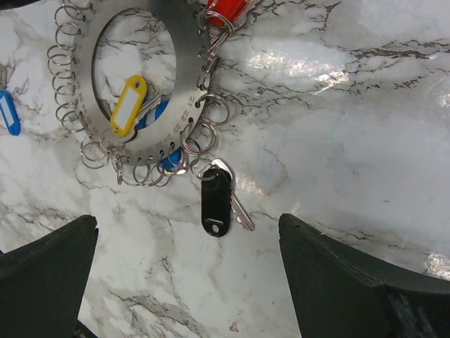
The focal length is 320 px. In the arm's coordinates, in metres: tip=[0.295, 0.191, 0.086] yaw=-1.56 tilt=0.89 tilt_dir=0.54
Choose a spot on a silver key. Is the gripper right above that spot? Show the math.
Silver key: pixel (244, 218)
Going straight down, the gripper lands at: (248, 195)
Error right in the image ≈ -0.002 m
Error up in the image ≈ -0.016 m
Image right, in the arm's axes = (cos(yaw), sin(yaw)) = (cos(-1.56), sin(-1.56)) = (0.011, -1.000)
Image up, in the arm's axes = (-sin(yaw), cos(yaw)) = (1.000, 0.011)
Move = error right * image right + error up * image up = -0.002 * (0.011, -1.000) + (-0.016) * (1.000, 0.011) = (-0.016, 0.002) m
New position = tip + move = (0.295, 0.191) + (-0.016, 0.002) = (0.279, 0.193) m
Distance to move = sqrt((-0.016)^2 + 0.002^2) = 0.016 m
Lined up (within 0.02 m)? 0.016 < 0.02, so yes
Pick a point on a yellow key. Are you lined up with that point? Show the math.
Yellow key: pixel (135, 89)
Going straight down, the gripper lands at: (248, 195)
Error right in the image ≈ -0.083 m
Error up in the image ≈ 0.072 m
Image right, in the arm's axes = (cos(yaw), sin(yaw)) = (cos(-1.56), sin(-1.56)) = (0.011, -1.000)
Image up, in the arm's axes = (-sin(yaw), cos(yaw)) = (1.000, 0.011)
Move = error right * image right + error up * image up = -0.083 * (0.011, -1.000) + 0.072 * (1.000, 0.011) = (0.071, 0.084) m
New position = tip + move = (0.295, 0.191) + (0.071, 0.084) = (0.366, 0.275) m
Distance to move = sqrt(0.071^2 + 0.084^2) = 0.110 m
Lined up (within 0.02 m)? 0.110 >= 0.02, so no
